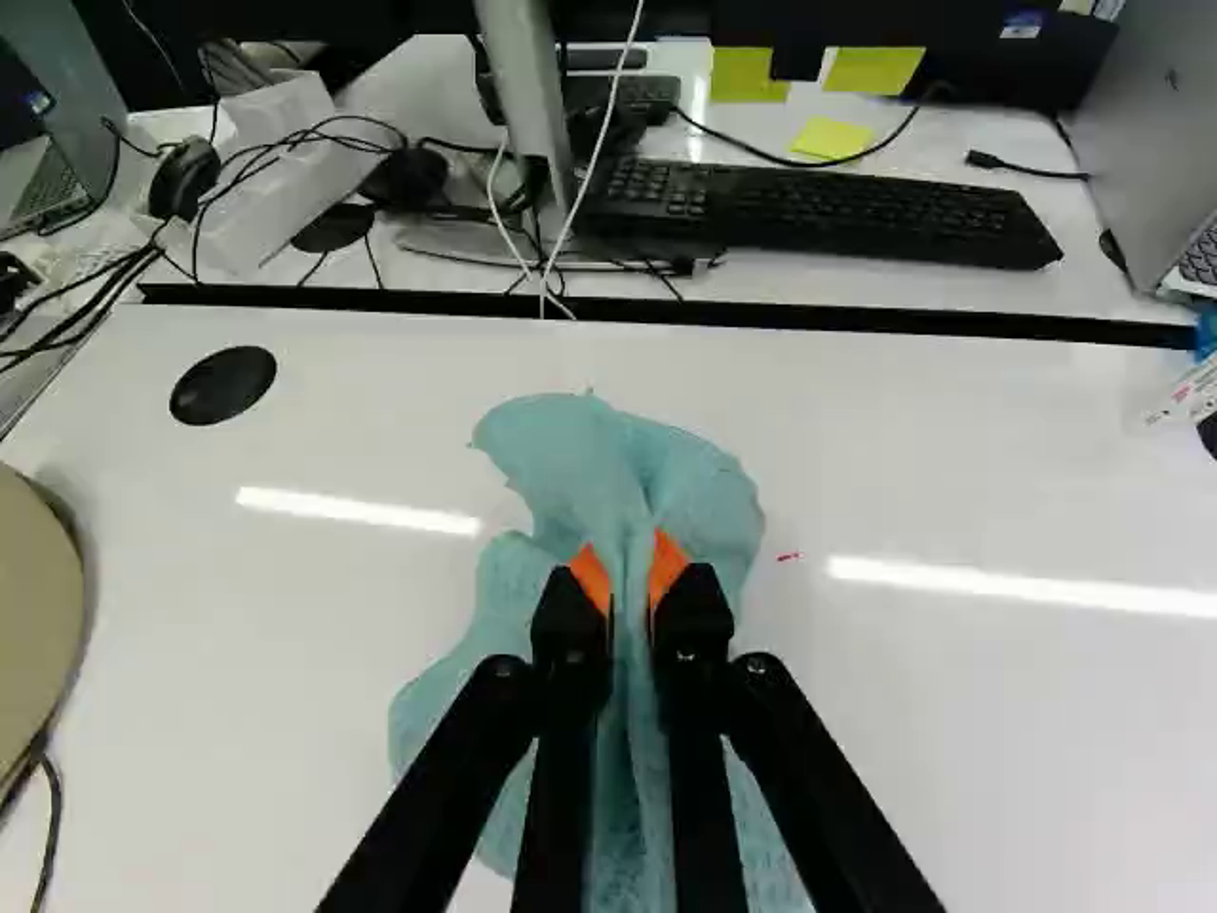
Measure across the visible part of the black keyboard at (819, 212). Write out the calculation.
Actual size ~ 43.0 cm
Edges: (585, 196), (1046, 229)
Apparent size = sqrt((1046 - 585)**2 + (229 - 196)**2) = 462 px
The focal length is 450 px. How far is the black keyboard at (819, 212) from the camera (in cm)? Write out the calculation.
Distance from the camera = focal length * actual size / apparent size = 450 * 43.0 / 462 = 41.9 cm
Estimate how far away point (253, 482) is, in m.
0.339
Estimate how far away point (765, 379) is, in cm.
36.4
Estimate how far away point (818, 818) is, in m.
0.089
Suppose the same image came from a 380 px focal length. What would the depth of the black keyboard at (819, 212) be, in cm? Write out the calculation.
Distance from the camera = focal length * actual size / apparent size = 380 * 43.0 / 462 = 35.4 cm
